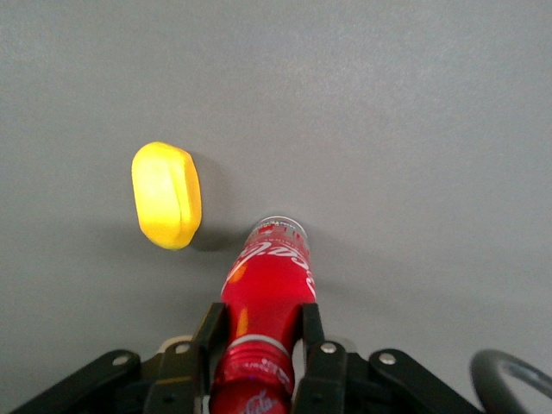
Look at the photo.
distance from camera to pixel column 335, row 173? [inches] 10.8
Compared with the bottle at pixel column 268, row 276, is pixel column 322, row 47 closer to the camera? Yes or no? no
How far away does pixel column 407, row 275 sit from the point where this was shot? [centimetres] 29.2
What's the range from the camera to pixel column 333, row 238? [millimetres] 284
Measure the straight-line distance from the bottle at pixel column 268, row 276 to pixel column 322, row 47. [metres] 0.191
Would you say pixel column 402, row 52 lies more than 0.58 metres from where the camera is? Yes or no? no
